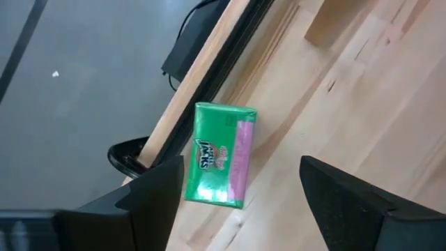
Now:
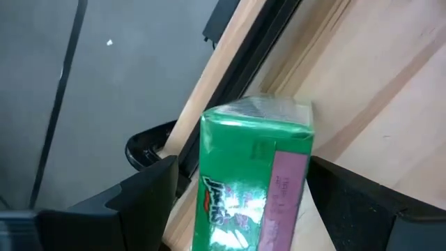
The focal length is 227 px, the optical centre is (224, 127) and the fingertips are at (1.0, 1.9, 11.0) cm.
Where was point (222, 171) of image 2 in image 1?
[209, 134]
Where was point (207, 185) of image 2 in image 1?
[199, 144]
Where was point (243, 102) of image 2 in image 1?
[214, 103]
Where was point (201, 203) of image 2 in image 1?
[194, 157]
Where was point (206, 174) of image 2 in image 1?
[198, 137]
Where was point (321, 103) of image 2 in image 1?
[260, 114]
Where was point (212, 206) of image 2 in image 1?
[201, 157]
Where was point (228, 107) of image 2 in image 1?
[208, 103]
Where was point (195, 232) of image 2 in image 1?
[189, 179]
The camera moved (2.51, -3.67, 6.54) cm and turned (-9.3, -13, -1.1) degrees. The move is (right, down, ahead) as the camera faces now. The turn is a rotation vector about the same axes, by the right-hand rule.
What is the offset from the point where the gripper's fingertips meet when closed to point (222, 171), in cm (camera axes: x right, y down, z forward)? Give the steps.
In image 1: (209, 134)
Lens distortion: small
With the camera's turn undone = (209, 134) rotated by (9.3, 13, 1.1) degrees = (261, 97)
Disparity in y = 97 - 171 = -74 px
Pixels from centre = 97 - 127 = -30 px
Depth = (focal length * move down - pixels from centre * move ahead) / disparity = (227 * (-3.67) - (-30) * 6.54) / (-74) = (-833.09 - (-196.2)) / (-74) = -636.89 / (-74) = 8.6 cm
Right of the camera = (x - centre x) * depth / focal length = (222 - 224) * 8.6 / 227 = -0.1 cm
Down from the camera = (y - centre y) * depth / focal length = (171 - 127) * 8.6 / 227 = 1.7 cm
From the fingertips = (right, down, depth) - fingertips = (-0.1, 1.7, 8.6) - (1.0, 1.9, 11.0) = (-1.1, -0.2, -2.4) cm
Would closing now pinch that exact spot? maybe
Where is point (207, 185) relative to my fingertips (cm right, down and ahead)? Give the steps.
In image 1: (199, 144)
Lens distortion: small
With the camera's turn undone = (199, 144) rotated by (9.3, 13, 1.1) degrees = (251, 107)
Disparity in y = 107 - 185 = -78 px
Pixels from centre = 107 - 127 = -20 px
Depth = (focal length * move down - pixels from centre * move ahead) / disparity = (227 * (-3.67) - (-20) * 6.54) / (-78) = (-833.09 - (-130.8)) / (-78) = -702.29 / (-78) = 9.0 cm
Right of the camera = (x - centre x) * depth / focal length = (207 - 224) * 9.0 / 227 = -0.7 cm
Down from the camera = (y - centre y) * depth / focal length = (185 - 127) * 9.0 / 227 = 2.3 cm
From the fingertips = (right, down, depth) - fingertips = (-0.7, 2.3, 9.0) - (1.0, 1.9, 11.0) = (-1.7, 0.4, -2.0) cm
Would closing now pinch that exact spot? yes
